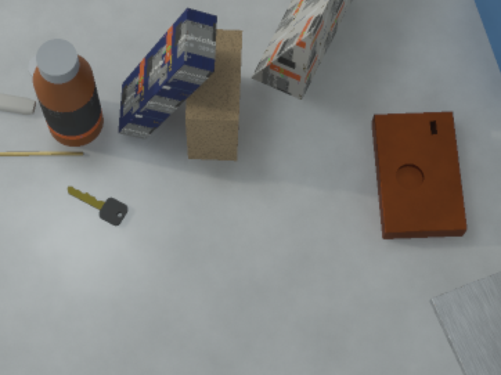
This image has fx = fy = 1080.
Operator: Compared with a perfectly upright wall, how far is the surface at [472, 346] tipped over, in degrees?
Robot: 90°.
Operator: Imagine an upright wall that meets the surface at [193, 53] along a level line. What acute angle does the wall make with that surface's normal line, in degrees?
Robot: 25°.
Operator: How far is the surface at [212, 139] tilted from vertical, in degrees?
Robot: 0°.
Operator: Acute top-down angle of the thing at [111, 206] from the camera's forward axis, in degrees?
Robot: 66°.
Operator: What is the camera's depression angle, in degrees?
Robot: 69°.
